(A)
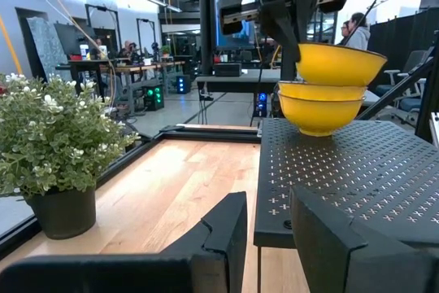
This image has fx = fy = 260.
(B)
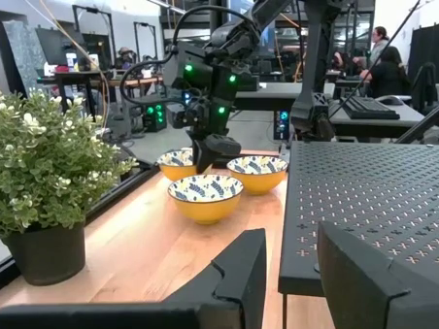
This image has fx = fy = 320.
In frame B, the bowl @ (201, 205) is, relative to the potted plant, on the right.
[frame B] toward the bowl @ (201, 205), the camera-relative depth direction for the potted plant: farther
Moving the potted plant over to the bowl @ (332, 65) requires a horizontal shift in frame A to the right.
